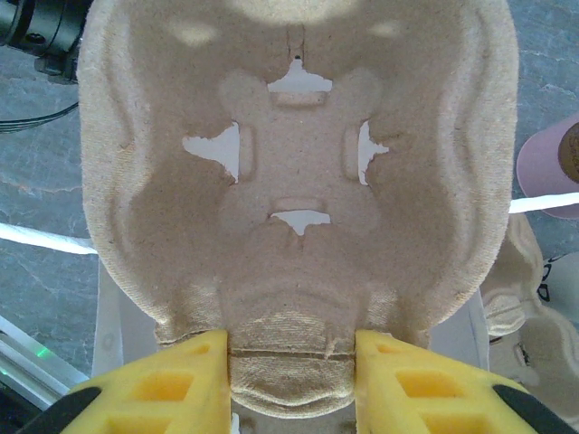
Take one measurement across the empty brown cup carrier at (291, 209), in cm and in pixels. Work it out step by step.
Physical size ≈ 9.6 cm
Endpoints: (84, 209), (507, 209)
Size in the image = 507 - 84 = 423 px
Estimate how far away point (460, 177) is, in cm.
8.0
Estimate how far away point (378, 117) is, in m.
0.102
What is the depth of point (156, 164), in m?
0.090
